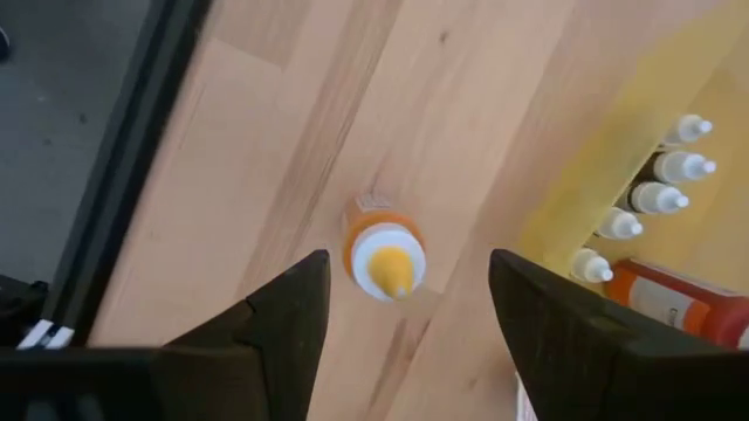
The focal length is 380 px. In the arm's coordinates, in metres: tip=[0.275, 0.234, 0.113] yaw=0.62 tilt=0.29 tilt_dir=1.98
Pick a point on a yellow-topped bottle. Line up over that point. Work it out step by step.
Yellow-topped bottle: pixel (384, 257)
Where the gripper would land: (402, 260)
Gap right in the picture ≈ -0.006 m
Gap up in the picture ≈ 0.000 m
Picture right, in the arm's axes = (cos(yaw), sin(yaw)) = (cos(0.62), sin(0.62)) = (0.814, 0.581)
Picture up, in the arm's axes = (-sin(yaw), cos(yaw)) = (-0.581, 0.814)
Move = gap right × picture right + gap up × picture up = -0.006 × (0.814, 0.581) + 0.000 × (-0.581, 0.814) = (-0.005, -0.003) m
Goal = tip + move = (0.275, 0.234) + (-0.005, -0.003) = (0.270, 0.231) m
Length of the move = √((-0.005)² + (-0.003)²) = 0.006 m
Lined up already (within 0.02 m)? 0.006 < 0.02, so yes
